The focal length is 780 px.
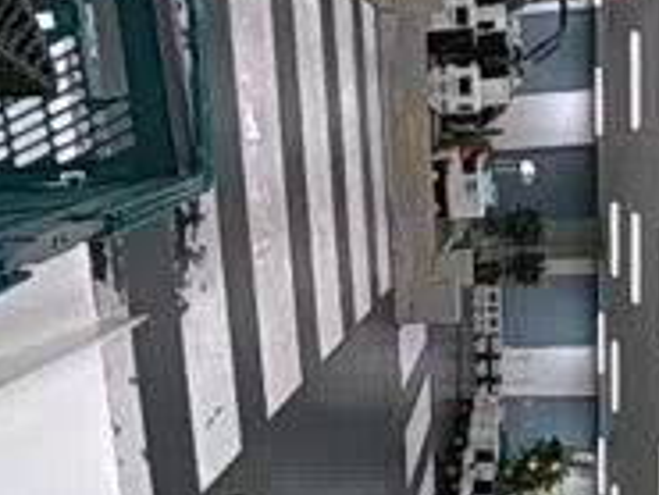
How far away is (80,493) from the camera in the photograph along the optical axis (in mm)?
566

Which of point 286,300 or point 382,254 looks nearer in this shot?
point 286,300

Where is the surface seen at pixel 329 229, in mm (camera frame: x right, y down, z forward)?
(1, -95, 4470)

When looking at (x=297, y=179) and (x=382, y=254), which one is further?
(x=382, y=254)

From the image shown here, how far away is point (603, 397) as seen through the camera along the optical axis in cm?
1159.2

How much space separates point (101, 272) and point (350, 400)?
9.922 feet

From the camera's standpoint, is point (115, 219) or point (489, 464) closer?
point (115, 219)

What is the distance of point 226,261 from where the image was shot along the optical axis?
2900 mm

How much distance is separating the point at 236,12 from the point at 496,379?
33.218 feet

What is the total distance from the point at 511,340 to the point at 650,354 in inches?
136.26

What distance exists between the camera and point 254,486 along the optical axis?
3050 mm

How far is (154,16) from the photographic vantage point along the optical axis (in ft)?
1.348

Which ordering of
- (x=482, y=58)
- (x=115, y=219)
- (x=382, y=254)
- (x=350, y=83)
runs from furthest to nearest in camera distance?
(x=482, y=58), (x=382, y=254), (x=350, y=83), (x=115, y=219)

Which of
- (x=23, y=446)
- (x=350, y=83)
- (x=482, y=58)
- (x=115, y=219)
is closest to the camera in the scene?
(x=115, y=219)

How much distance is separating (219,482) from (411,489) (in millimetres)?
4756

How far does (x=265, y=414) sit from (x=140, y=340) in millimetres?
1130

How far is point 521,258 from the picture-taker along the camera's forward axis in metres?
12.354

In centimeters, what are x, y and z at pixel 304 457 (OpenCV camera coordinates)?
(-12.4, 104.9, 377.7)

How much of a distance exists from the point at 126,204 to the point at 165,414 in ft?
6.844

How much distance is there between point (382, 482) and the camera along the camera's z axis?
568.7 centimetres

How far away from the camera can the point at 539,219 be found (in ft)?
40.472

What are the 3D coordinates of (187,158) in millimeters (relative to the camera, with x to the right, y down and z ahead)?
(-77, -47, 425)

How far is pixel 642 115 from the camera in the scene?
9.195 metres
